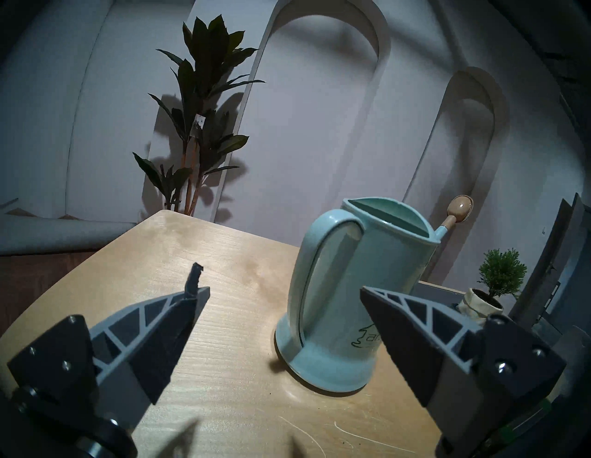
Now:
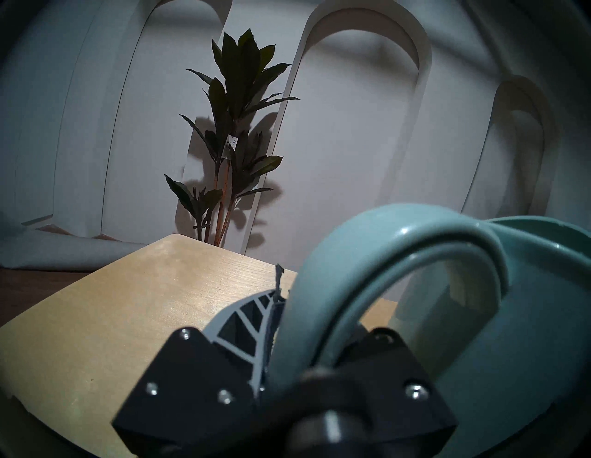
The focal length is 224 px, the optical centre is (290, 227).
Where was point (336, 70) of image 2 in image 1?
[300, 54]
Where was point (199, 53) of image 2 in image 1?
[165, 30]
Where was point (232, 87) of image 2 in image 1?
[201, 68]
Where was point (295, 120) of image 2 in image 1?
[260, 101]
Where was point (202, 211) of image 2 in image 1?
[171, 188]
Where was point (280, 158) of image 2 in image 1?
[246, 137]
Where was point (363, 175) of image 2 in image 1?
[322, 155]
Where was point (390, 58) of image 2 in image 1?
[351, 45]
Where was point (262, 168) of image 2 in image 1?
[228, 146]
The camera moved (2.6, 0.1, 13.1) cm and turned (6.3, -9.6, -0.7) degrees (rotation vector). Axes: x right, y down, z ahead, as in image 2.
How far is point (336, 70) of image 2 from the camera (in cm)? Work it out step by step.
In image 1: (300, 54)
Lens distortion: too large to triangulate
Estimated depth ≈ 137.4 cm
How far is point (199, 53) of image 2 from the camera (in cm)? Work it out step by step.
In image 1: (165, 30)
Lens distortion: too large to triangulate
Estimated depth ≈ 137.9 cm
